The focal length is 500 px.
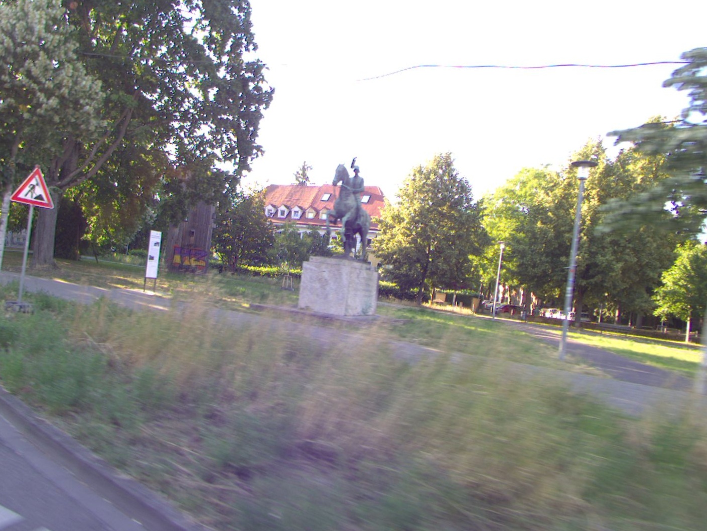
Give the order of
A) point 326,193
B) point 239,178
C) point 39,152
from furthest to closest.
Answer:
point 326,193 > point 239,178 > point 39,152

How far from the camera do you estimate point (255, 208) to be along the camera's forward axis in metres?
52.6

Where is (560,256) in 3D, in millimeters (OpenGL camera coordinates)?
(14583, 560, -36136)

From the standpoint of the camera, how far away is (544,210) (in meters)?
35.4

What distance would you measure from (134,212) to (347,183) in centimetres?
1595

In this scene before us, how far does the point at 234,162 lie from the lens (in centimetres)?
2171

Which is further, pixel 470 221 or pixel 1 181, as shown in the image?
pixel 470 221

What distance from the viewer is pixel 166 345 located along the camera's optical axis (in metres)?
6.07

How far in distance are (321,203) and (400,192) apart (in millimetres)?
31727

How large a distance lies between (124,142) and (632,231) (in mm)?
20590

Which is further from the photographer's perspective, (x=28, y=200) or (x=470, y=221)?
(x=470, y=221)

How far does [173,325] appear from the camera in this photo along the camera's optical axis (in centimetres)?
783

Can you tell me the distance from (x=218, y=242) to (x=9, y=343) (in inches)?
1996

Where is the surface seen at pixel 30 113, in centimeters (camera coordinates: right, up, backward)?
(-691, 313, -1037)

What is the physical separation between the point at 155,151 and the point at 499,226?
35.9 metres

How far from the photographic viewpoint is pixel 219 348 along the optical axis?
6.63m

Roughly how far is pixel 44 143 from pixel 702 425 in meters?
12.2

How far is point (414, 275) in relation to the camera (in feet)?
130

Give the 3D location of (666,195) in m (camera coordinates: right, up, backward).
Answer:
(3.56, 0.76, -5.93)

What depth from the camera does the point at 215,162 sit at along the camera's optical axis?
71.6 ft

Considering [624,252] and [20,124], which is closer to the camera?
[20,124]

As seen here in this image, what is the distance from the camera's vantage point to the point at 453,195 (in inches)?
1569

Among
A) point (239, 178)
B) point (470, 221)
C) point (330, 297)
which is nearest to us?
point (330, 297)
